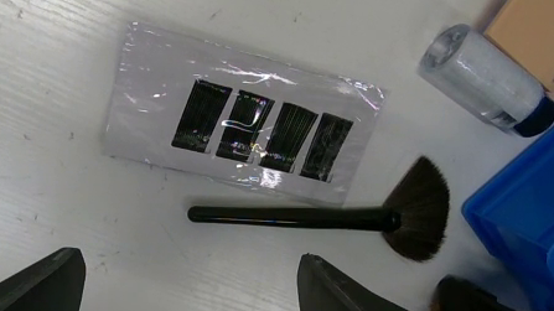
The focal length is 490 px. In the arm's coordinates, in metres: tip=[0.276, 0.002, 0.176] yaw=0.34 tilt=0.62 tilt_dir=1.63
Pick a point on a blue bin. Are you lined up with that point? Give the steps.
Blue bin: pixel (536, 216)
Going straight down, the gripper lands at: (147, 160)
Error right in the image ~ 0.241 m
Error up in the image ~ -0.033 m
Image right, in the arm's axes = (cos(yaw), sin(yaw)) = (cos(0.34), sin(0.34)) = (0.943, 0.333)
Image up, in the arm's axes = (-sin(yaw), cos(yaw)) = (-0.333, 0.943)
Move = error right * image right + error up * image up = 0.241 * (0.943, 0.333) + (-0.033) * (-0.333, 0.943) = (0.238, 0.049) m
Goal = tip + move = (0.276, 0.002) + (0.238, 0.049) = (0.514, 0.051) m
Length of the move = sqrt(0.238**2 + 0.049**2) = 0.243 m
Lined up (within 0.02 m)? 0.243 >= 0.02, so no
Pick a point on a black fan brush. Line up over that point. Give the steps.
Black fan brush: pixel (412, 216)
Going straight down, the gripper lands at: (147, 160)
Error right in the image ~ 0.186 m
Error up in the image ~ -0.046 m
Image right, in the arm's axes = (cos(yaw), sin(yaw)) = (cos(0.34), sin(0.34)) = (0.943, 0.333)
Image up, in the arm's axes = (-sin(yaw), cos(yaw)) = (-0.333, 0.943)
Move = error right * image right + error up * image up = 0.186 * (0.943, 0.333) + (-0.046) * (-0.333, 0.943) = (0.191, 0.019) m
Goal = tip + move = (0.276, 0.002) + (0.191, 0.019) = (0.467, 0.021) m
Length of the move = sqrt(0.191**2 + 0.019**2) = 0.192 m
Lined up already (within 0.02 m)? 0.192 >= 0.02, so no
